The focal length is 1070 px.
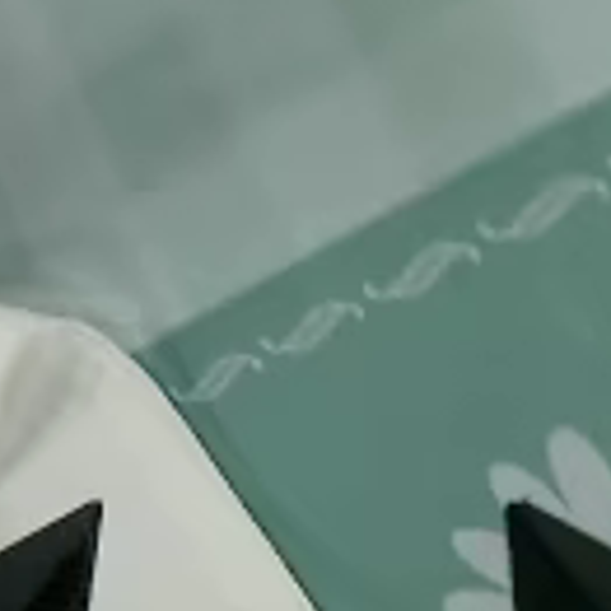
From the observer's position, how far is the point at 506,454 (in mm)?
298

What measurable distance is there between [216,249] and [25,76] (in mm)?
83

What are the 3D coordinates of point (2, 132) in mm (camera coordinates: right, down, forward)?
(-97, -55, 343)

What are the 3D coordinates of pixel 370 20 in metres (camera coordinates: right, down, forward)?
(0.017, -0.076, 0.288)

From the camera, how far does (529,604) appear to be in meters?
0.18

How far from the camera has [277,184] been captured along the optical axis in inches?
12.19

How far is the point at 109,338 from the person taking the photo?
34.2 centimetres

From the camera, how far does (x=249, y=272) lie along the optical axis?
318 mm

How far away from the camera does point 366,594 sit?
324mm

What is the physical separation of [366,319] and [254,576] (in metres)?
0.09

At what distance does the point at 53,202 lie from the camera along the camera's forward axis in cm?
34.1

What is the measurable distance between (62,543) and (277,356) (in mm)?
153

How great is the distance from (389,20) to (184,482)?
15.5cm

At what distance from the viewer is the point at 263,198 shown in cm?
31.2

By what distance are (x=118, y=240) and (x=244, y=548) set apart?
10.5cm

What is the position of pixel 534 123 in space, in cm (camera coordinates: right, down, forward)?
(5.9, -4.7, 27.7)

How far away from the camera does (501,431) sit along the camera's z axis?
0.30 meters

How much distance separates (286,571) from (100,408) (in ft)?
0.26
